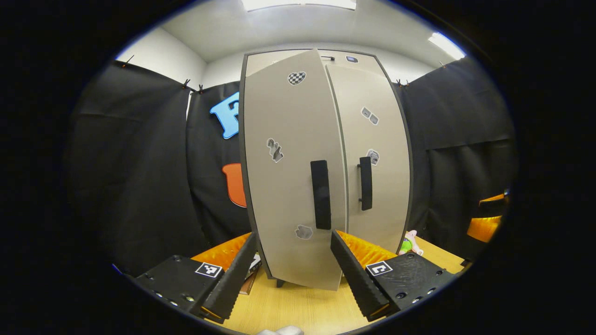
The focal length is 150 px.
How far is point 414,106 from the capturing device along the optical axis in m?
0.837

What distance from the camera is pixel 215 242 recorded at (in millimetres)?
862

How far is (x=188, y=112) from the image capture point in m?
0.751

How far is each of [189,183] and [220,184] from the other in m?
0.232

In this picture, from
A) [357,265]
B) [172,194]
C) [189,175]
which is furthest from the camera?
[189,175]

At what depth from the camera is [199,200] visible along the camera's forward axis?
2.726 ft

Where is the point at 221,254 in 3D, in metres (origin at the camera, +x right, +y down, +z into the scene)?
(-0.062, 0.078, 0.092)

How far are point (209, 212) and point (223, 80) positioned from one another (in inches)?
50.58

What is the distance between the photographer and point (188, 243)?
61.4cm

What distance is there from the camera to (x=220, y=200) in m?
0.860

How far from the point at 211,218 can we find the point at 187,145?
0.584m

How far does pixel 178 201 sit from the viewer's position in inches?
25.12

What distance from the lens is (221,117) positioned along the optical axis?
0.847 meters

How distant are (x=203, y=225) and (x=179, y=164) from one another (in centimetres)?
50.8

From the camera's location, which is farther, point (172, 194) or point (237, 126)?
point (237, 126)

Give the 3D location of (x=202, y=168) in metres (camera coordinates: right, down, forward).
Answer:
(-0.612, -0.020, 0.825)

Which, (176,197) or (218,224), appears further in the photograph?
(218,224)
